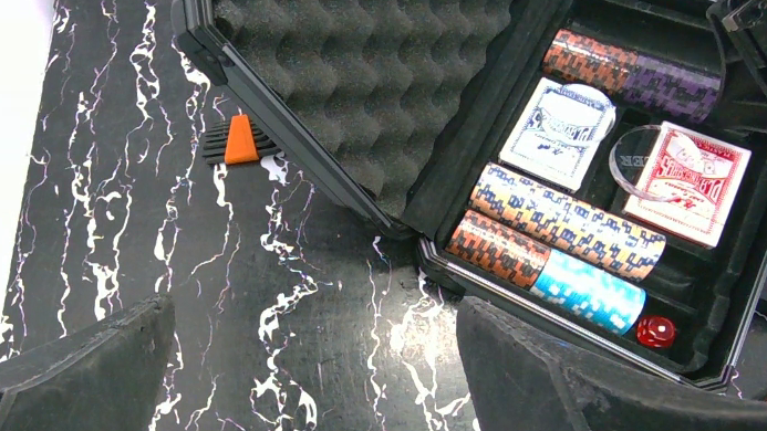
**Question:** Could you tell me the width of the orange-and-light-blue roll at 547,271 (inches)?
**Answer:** approximately 1.4 in

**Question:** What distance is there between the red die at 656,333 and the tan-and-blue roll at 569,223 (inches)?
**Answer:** approximately 3.8 in

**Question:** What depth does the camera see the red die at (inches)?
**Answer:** approximately 13.1 in

